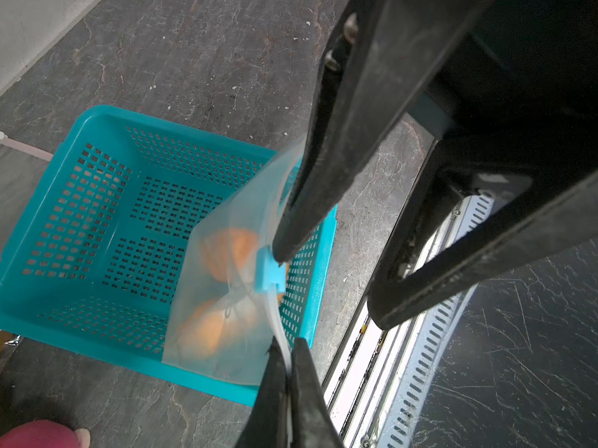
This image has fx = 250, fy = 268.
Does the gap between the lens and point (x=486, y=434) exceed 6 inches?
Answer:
Yes.
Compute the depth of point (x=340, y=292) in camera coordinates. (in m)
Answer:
Its depth is about 0.388 meters.
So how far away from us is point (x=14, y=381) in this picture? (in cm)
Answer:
Estimated at 33.3 centimeters.
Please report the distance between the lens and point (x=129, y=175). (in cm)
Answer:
Somewhere near 38.6 centimeters.
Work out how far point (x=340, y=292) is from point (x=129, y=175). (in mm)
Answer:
About 372 millimeters.
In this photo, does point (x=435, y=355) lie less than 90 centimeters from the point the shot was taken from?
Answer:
Yes.
